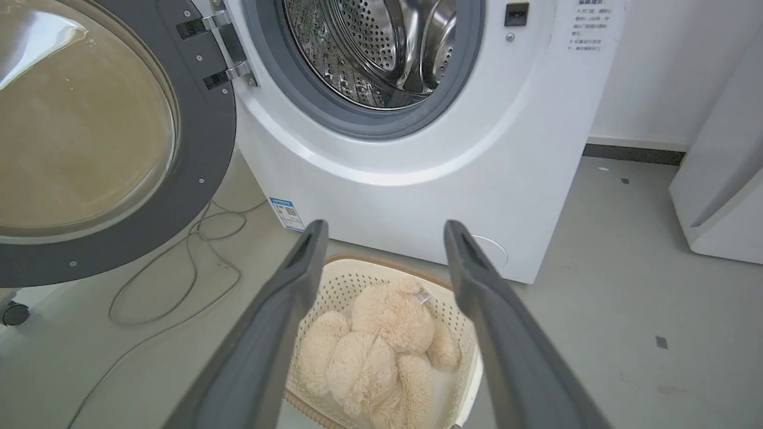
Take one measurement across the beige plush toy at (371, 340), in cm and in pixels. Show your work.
Physical span ~ 19.6 cm
Edge pixels: (323, 314), (431, 374)
Span in pixels = sqrt((431 - 323)**2 + (374 - 314)**2) = 124 px
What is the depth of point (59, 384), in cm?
58.5
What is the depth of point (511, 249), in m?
0.516
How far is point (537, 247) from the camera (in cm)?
49.1
